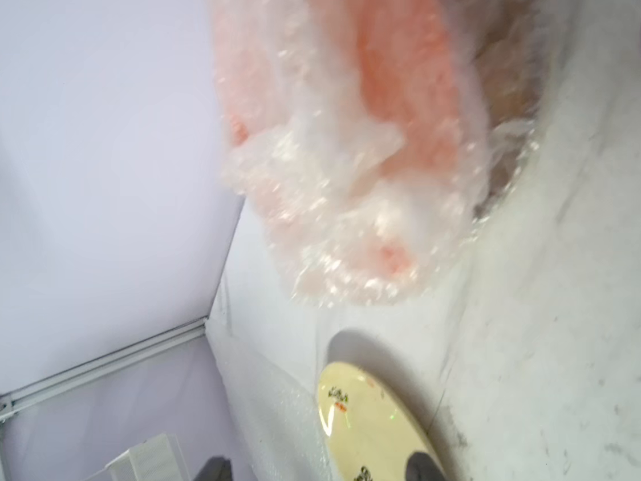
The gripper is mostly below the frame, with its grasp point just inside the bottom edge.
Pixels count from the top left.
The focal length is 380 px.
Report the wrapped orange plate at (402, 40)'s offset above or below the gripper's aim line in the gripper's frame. up by 3.6in
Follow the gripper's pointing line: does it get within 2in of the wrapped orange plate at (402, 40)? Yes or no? no
